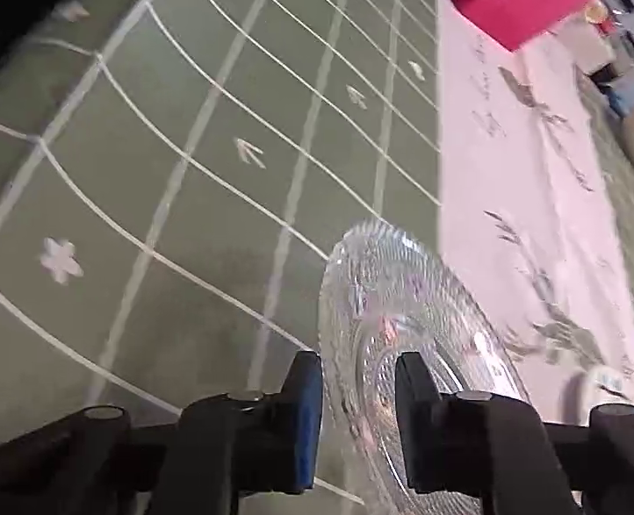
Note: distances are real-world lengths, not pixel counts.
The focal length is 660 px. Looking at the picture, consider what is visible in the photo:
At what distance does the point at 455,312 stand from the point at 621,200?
0.587 m

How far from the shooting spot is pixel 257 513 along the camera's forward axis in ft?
0.618

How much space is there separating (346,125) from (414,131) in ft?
0.229

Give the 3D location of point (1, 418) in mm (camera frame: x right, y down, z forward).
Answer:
(-78, 40, 145)

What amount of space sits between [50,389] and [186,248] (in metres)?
0.073

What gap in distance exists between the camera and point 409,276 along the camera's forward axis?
203 millimetres

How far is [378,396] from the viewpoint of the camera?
17.5cm

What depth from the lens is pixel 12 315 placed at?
159 millimetres

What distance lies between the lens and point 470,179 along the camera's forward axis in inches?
16.14

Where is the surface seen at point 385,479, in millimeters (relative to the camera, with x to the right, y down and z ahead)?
(17, 58, 164)

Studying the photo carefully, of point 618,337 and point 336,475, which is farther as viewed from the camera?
point 618,337

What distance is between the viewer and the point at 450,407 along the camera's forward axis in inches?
4.29

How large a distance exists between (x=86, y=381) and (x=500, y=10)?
1.778 ft

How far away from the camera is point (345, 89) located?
1.120 feet

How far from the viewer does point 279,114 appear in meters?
0.289

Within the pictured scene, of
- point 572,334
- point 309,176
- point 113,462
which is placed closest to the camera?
point 113,462

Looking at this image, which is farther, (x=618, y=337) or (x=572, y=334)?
(x=618, y=337)

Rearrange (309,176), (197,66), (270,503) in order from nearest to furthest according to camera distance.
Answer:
(270,503), (197,66), (309,176)

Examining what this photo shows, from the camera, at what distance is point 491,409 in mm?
101

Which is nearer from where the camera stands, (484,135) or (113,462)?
(113,462)

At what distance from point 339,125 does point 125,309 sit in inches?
6.69

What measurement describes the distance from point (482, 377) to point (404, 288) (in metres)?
0.038

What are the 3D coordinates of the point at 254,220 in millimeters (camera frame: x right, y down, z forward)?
(-24, -14, 245)
